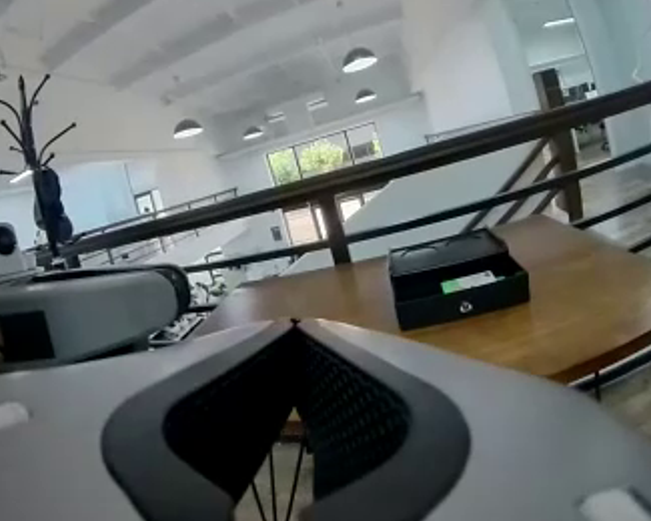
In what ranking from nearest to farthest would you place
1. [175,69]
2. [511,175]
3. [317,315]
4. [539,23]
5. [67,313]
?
[67,313] → [317,315] → [511,175] → [539,23] → [175,69]

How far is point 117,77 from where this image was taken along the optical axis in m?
3.807

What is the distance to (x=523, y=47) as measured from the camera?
257.8cm

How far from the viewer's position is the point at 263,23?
3568 millimetres

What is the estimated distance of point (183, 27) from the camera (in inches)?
124.50

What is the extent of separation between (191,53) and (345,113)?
9.748 ft

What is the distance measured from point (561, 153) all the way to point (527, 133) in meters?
1.682

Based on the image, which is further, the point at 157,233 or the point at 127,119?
the point at 127,119

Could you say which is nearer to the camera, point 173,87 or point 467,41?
point 467,41

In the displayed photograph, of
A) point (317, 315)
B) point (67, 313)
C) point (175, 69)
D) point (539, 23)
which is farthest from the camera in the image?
point (175, 69)

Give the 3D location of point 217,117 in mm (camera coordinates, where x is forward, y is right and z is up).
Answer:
(5426, -2213, 2830)

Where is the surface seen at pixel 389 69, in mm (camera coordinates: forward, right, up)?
(4741, 1244, 3405)

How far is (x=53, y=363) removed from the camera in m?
0.094

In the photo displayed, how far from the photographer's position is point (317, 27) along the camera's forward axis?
3.964 meters

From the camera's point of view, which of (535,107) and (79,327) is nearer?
(79,327)

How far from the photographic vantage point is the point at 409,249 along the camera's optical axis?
73.6cm

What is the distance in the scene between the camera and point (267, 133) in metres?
5.467

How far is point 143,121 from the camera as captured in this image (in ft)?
15.301

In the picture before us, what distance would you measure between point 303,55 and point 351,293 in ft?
16.873

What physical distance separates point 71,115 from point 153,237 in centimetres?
450.8

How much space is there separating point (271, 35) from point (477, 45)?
10.455 ft

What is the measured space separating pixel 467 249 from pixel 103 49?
5.079 metres

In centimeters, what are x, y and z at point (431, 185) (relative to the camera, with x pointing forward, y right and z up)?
(231.5, 85.4, 56.7)
